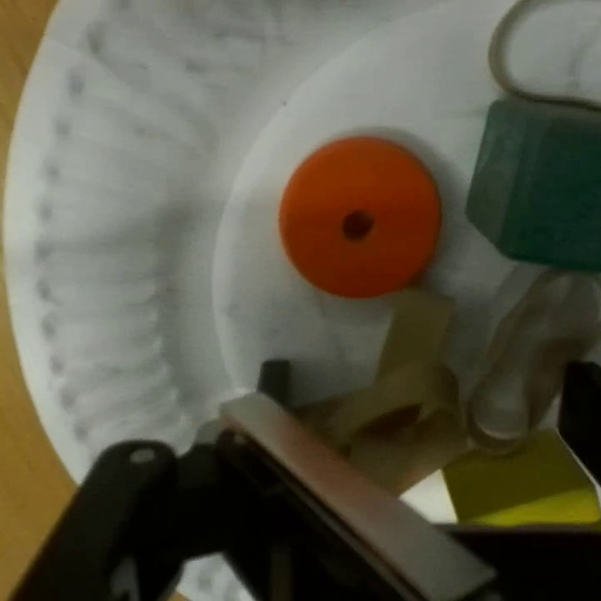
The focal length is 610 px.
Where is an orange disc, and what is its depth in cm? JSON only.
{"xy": [359, 207], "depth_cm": 14.4}
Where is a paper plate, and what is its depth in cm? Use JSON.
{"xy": [189, 93], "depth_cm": 13.6}
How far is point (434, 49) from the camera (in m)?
0.14
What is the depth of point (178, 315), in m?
0.16
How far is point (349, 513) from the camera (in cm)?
8.7
